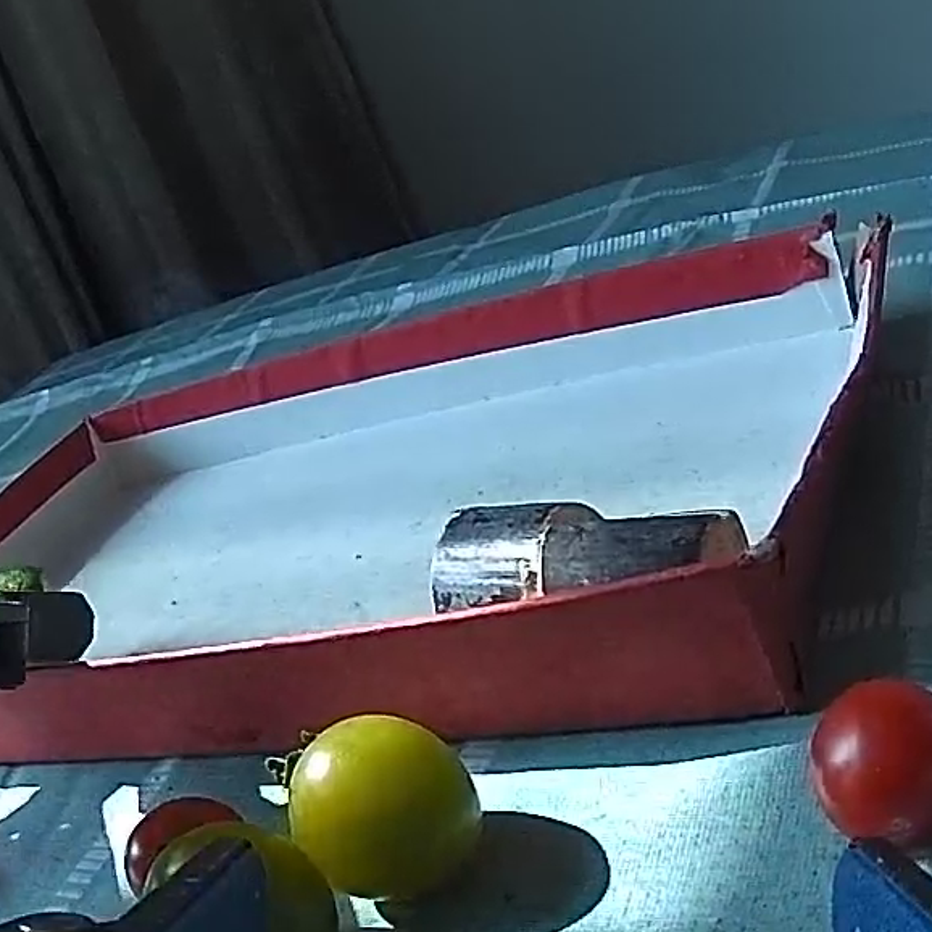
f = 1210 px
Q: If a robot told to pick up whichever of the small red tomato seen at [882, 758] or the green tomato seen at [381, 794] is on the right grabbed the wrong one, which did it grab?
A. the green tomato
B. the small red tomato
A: A.
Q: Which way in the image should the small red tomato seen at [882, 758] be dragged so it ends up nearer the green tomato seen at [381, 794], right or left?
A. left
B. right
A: A.
